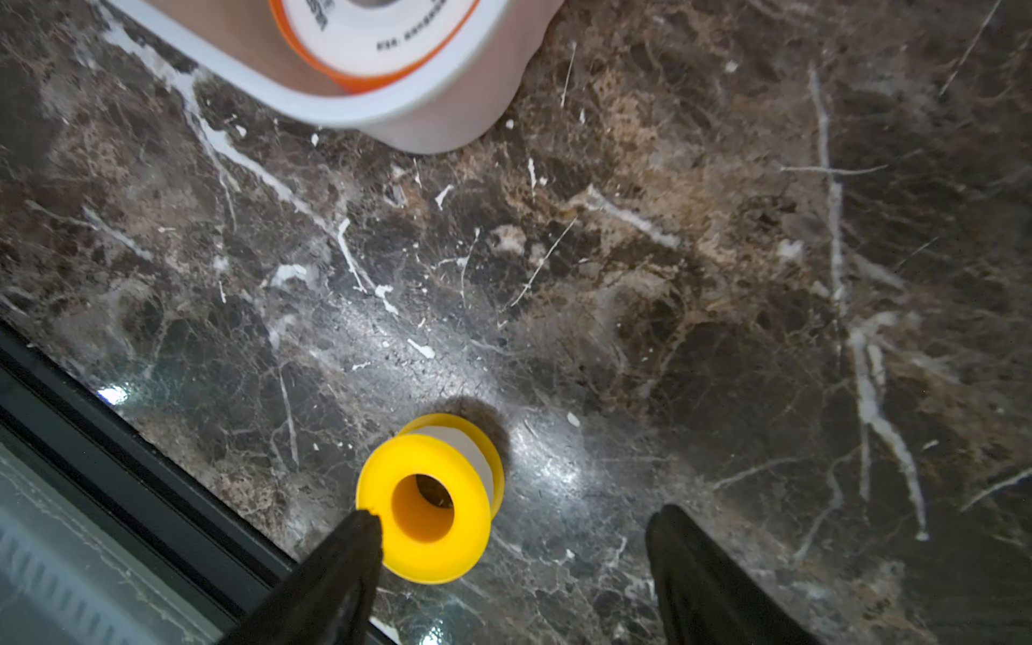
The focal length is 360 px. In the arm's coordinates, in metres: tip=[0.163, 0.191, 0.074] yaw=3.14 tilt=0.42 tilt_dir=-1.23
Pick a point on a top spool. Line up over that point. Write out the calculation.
Top spool: at (367, 41)
Spot straight below the gripper: (538, 432)
Error right in the image ≈ -0.045 m
Error up in the image ≈ 0.123 m
Image right, in the arm's axes = (cos(yaw), sin(yaw)) = (cos(3.14), sin(3.14)) = (-1.000, 0.002)
Image up, in the arm's axes = (-sin(yaw), cos(yaw)) = (-0.002, -1.000)
Move = error right * image right + error up * image up = -0.045 * (-1.000, 0.002) + 0.123 * (-0.002, -1.000) = (0.045, -0.123) m
Target = tip + move = (0.163, 0.191) + (0.045, -0.123) = (0.208, 0.068) m
Length of the move = sqrt(0.045^2 + (-0.123)^2) = 0.131 m
Lined up already (within 0.02 m)? 0.131 >= 0.02, so no
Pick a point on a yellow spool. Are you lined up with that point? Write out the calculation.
Yellow spool: at (435, 540)
Spot straight below the gripper: (538, 432)
Error right in the image ≈ -0.038 m
Error up in the image ≈ -0.036 m
Image right, in the arm's axes = (cos(yaw), sin(yaw)) = (cos(3.14), sin(3.14)) = (-1.000, 0.002)
Image up, in the arm's axes = (-sin(yaw), cos(yaw)) = (-0.002, -1.000)
Move = error right * image right + error up * image up = -0.038 * (-1.000, 0.002) + (-0.036) * (-0.002, -1.000) = (0.038, 0.036) m
Target = tip + move = (0.163, 0.191) + (0.038, 0.036) = (0.201, 0.227) m
Length of the move = sqrt(0.038^2 + 0.036^2) = 0.052 m
Lined up (within 0.02 m)? 0.052 >= 0.02, so no
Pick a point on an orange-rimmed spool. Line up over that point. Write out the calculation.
Orange-rimmed spool: at (356, 81)
Spot straight below the gripper: (538, 432)
Error right in the image ≈ -0.048 m
Error up in the image ≈ 0.113 m
Image right, in the arm's axes = (cos(yaw), sin(yaw)) = (cos(3.14), sin(3.14)) = (-1.000, 0.002)
Image up, in the arm's axes = (-sin(yaw), cos(yaw)) = (-0.002, -1.000)
Move = error right * image right + error up * image up = -0.048 * (-1.000, 0.002) + 0.113 * (-0.002, -1.000) = (0.048, -0.113) m
Target = tip + move = (0.163, 0.191) + (0.048, -0.113) = (0.211, 0.078) m
Length of the move = sqrt(0.048^2 + (-0.113)^2) = 0.123 m
Lined up already (within 0.02 m)? 0.123 >= 0.02, so no
